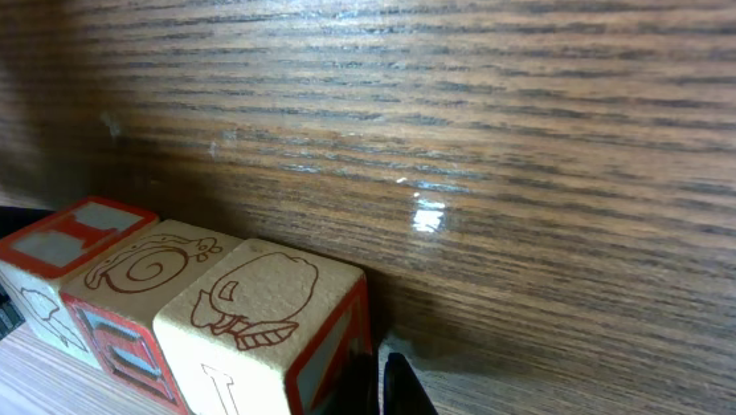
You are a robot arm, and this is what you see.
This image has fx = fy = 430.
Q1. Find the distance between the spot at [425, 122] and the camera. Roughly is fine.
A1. about 7 cm

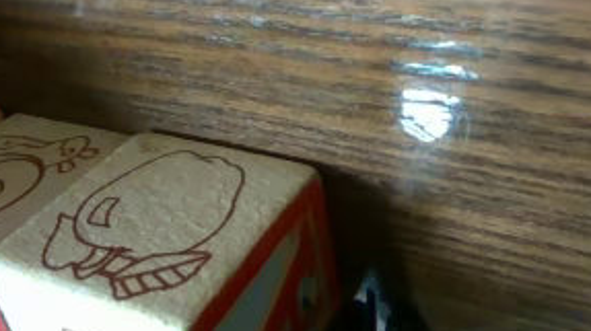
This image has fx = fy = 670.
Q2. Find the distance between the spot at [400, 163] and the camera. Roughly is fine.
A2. about 8 cm

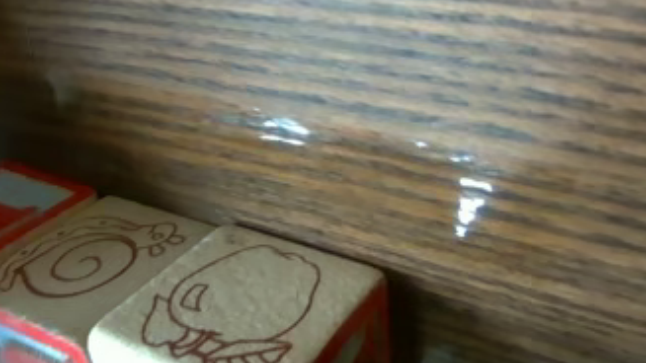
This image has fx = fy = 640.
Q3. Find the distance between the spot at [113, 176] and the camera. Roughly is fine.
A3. about 12 cm

